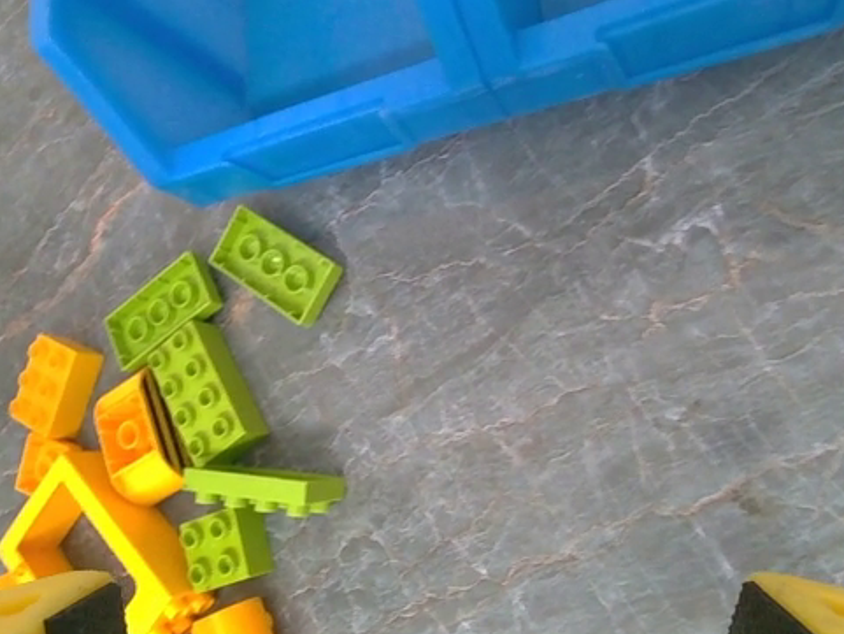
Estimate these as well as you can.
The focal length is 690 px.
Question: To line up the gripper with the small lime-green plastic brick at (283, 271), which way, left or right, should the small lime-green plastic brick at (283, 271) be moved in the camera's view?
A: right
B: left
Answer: A

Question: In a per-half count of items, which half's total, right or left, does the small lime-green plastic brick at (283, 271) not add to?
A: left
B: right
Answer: B

